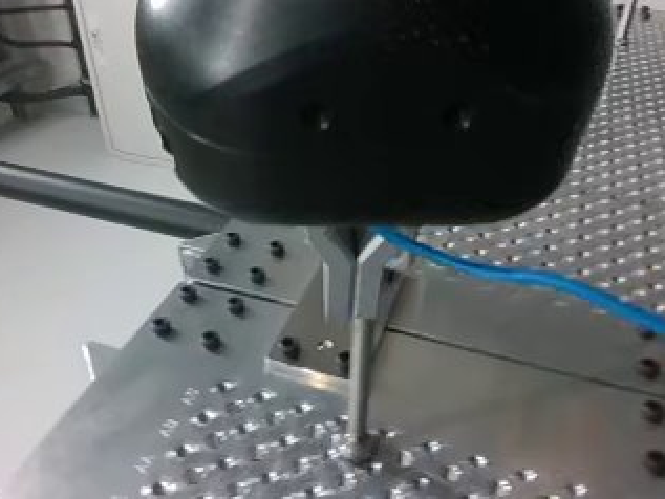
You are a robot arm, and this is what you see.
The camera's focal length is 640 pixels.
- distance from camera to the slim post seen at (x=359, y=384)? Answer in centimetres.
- 25.7 centimetres
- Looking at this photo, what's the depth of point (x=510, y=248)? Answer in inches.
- 16.2 inches
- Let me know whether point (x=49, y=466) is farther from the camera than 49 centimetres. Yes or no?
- no
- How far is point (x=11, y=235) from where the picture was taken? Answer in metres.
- 1.637 metres
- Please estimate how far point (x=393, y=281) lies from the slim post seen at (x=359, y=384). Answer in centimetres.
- 12.8 centimetres
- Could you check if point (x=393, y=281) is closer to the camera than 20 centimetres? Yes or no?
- no
